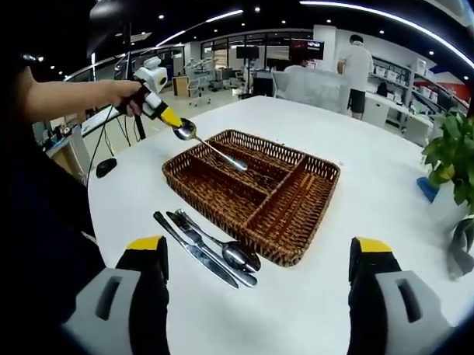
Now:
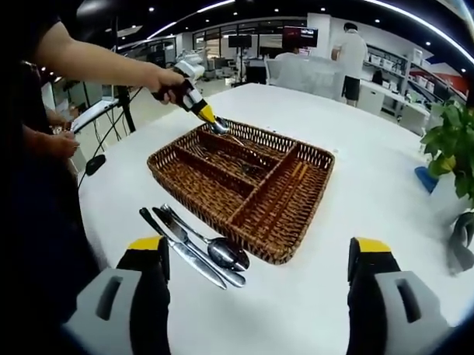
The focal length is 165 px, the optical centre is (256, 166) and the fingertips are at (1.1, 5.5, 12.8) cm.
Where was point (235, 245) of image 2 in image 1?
[248, 248]
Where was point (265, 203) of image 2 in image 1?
[275, 210]
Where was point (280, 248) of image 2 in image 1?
[291, 250]
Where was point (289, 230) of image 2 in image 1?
[297, 235]
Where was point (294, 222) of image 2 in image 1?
[302, 228]
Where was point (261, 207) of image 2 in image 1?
[272, 214]
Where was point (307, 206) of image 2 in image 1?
[314, 214]
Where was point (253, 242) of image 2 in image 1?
[266, 245]
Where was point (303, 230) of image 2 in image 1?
[311, 235]
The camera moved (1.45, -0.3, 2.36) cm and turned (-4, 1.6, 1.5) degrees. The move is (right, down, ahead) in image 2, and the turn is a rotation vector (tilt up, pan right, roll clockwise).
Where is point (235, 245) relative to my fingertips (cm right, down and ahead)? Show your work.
Same point in image 1: (248, 248)
Lens distortion: small
With the camera's turn undone = (248, 248) rotated by (4, -1.6, -1.5) degrees = (246, 234)
Disparity in x = 246 - 235 = 11 px
Pixels from centre = 246 - 256 = -10 px
Depth = (focal length * move right - pixels from centre * move ahead) / disparity = (165 * 1.45 - (-10) * 2.36) / 11 = (239.25 - (-23.6)) / 11 = 262.85 / 11 = 23.9 cm
Right of the camera ~ -3.4 cm
Down from the camera ~ 12.6 cm
From the fingertips = (right, down, depth) - fingertips = (-3.4, 12.6, 23.9) - (1.1, 5.5, 12.8) = (-4.5, 7.1, 11.1) cm
Between the fingers? no
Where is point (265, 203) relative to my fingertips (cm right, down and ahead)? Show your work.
Same point in image 1: (275, 210)
Lens distortion: small
With the camera's turn undone = (275, 210) rotated by (4, -1.6, -1.5) degrees = (271, 197)
Disparity in x = 271 - 265 = 6 px, too small to triangulate
Estimated depth ~ 29.2 cm
Right of the camera ~ 1.5 cm
Down from the camera ~ 6.7 cm
From the fingertips = (right, down, depth) - fingertips = (1.5, 6.7, 29.2) - (1.1, 5.5, 12.8) = (0.4, 1.2, 16.4) cm
Between the fingers? no
